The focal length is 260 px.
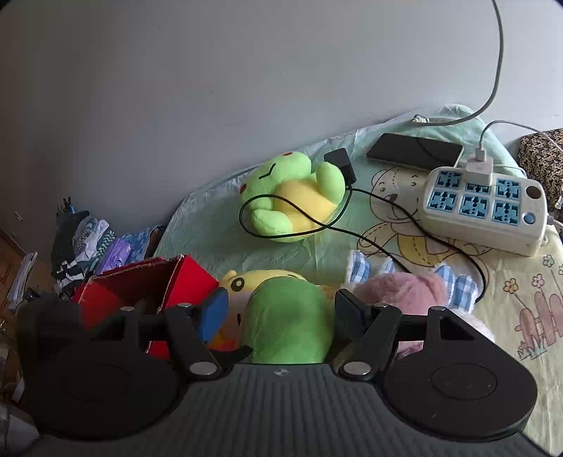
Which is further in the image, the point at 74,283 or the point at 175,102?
the point at 74,283

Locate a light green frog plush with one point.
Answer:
(291, 196)

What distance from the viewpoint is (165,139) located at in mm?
617

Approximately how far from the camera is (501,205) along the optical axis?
0.22 m

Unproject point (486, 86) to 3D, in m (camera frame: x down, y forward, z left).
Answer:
(-0.305, 0.374, -0.440)

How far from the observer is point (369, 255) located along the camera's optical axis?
12.67 inches

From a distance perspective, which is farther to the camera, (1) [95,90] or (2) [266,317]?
(1) [95,90]

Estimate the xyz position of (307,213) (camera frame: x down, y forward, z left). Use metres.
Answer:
(-0.019, 0.362, -0.034)

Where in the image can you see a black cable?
[396, 205]

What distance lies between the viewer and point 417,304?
0.469 ft

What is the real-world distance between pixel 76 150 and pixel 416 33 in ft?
3.33

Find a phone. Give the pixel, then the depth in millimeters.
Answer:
(415, 150), 386 millimeters

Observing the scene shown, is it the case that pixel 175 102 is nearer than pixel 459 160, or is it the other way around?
pixel 459 160

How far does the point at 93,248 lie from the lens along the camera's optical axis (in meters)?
0.72

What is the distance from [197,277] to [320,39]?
1.515 ft

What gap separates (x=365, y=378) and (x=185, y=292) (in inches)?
9.83

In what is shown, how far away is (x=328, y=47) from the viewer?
1.345 feet

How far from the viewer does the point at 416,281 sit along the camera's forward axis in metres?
0.15

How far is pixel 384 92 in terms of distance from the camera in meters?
0.46

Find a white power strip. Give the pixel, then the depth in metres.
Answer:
(482,207), 0.236 metres

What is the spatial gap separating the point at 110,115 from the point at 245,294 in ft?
2.15

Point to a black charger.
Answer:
(341, 162)
